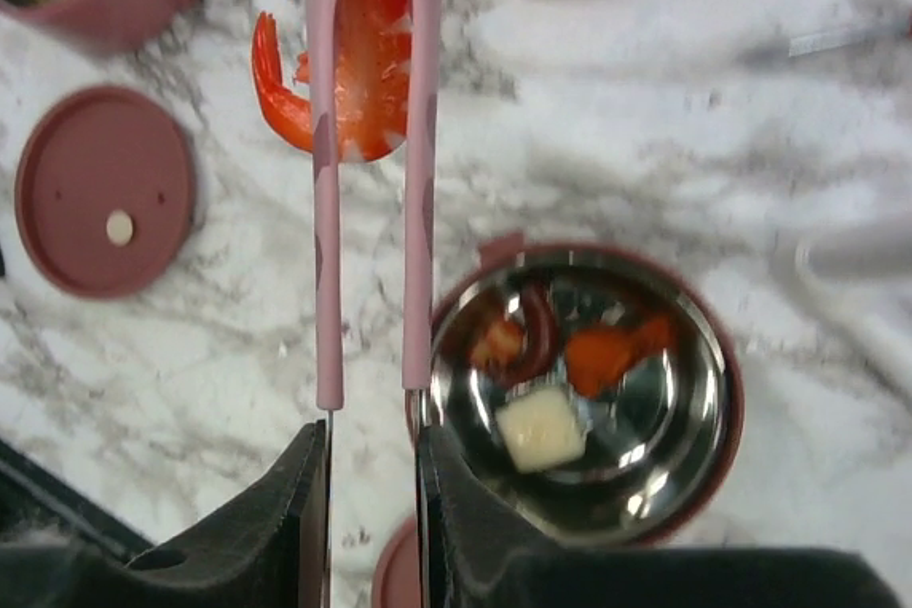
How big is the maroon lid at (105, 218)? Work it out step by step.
True size ~ 14.1 cm
Edges: (105, 86), (105, 297)
Apparent size = 297 - 86 = 211 px
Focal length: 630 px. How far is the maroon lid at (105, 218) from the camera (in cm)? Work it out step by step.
Depth = focal length * true size / apparent size = 630 * 14.1 / 211 = 42.1 cm
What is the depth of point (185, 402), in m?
0.43
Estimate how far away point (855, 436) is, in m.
0.33
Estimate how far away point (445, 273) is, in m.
0.38
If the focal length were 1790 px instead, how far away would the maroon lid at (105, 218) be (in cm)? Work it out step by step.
Depth = focal length * true size / apparent size = 1790 * 14.1 / 211 = 119.6 cm
